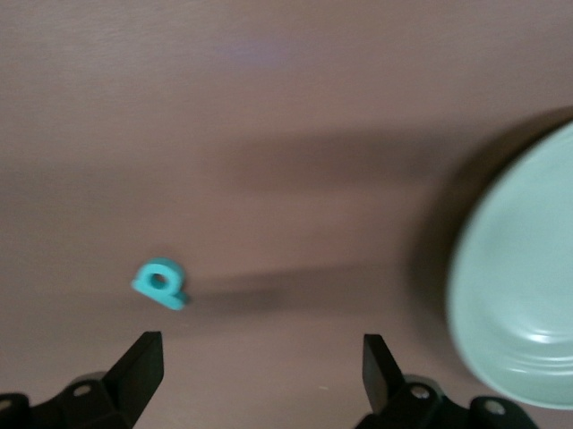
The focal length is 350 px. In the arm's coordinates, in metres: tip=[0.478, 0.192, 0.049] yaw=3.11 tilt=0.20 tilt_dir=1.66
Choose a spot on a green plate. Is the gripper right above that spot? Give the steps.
Green plate: pixel (528, 295)
Where the gripper would land: (268, 285)
Error right in the image ≈ 0.163 m
Error up in the image ≈ -0.009 m
Image right, in the arm's axes = (cos(yaw), sin(yaw)) = (cos(3.11), sin(3.11)) = (-1.000, 0.032)
Image up, in the arm's axes = (-sin(yaw), cos(yaw)) = (-0.032, -1.000)
Move = error right * image right + error up * image up = 0.163 * (-1.000, 0.032) + (-0.009) * (-0.032, -1.000) = (-0.163, 0.014) m
New position = tip + move = (0.478, 0.192) + (-0.163, 0.014) = (0.315, 0.206) m
Length of the move = sqrt((-0.163)^2 + 0.014^2) = 0.164 m
Lined up (within 0.02 m)? 0.164 >= 0.02, so no
